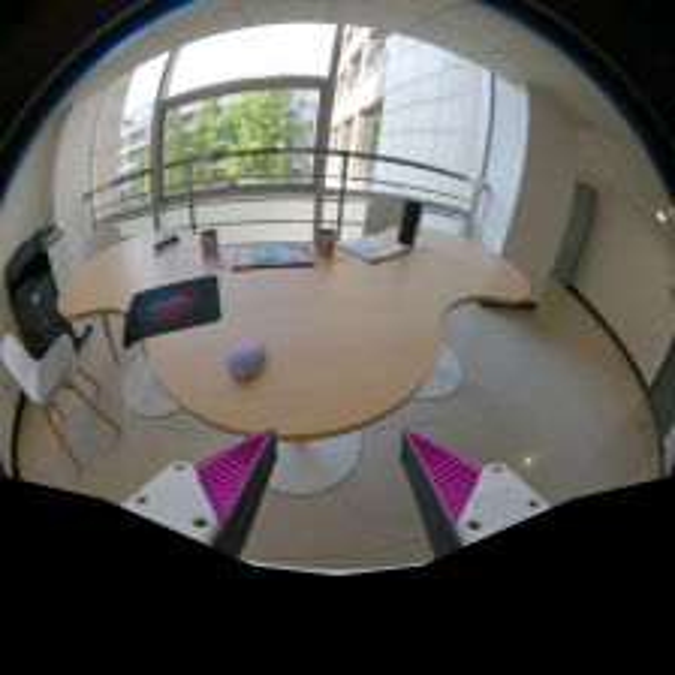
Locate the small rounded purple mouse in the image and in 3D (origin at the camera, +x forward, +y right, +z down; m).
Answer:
[245,363], at (0.458, -0.168, 0.048)

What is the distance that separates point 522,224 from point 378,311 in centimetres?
208.5

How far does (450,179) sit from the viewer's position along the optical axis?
2.007m

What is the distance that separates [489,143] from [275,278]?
8.360 ft

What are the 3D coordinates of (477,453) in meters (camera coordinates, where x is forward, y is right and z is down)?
(1.122, 0.719, 0.602)

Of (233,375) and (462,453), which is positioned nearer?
(233,375)

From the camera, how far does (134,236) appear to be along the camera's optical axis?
6.145 feet

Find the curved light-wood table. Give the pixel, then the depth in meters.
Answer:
[363, 339], 0.583 meters

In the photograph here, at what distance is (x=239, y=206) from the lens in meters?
1.954

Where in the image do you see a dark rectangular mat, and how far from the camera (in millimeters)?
[173, 305], 611 millimeters

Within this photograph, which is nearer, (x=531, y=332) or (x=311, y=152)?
(x=311, y=152)

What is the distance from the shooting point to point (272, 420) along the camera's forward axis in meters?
0.406

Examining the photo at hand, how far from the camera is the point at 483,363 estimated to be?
164.7 centimetres

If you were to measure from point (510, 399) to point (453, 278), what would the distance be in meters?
1.056

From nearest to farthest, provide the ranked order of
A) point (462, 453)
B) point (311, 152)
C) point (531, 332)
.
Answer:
point (462, 453)
point (311, 152)
point (531, 332)

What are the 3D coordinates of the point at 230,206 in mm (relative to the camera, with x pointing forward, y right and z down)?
(1934, -924, -1120)

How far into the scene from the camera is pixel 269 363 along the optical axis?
500 mm

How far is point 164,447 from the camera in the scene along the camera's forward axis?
3.241 feet

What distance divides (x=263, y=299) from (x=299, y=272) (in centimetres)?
18.6

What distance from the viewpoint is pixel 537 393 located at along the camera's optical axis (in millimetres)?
1448

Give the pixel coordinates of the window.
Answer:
[242, 128]
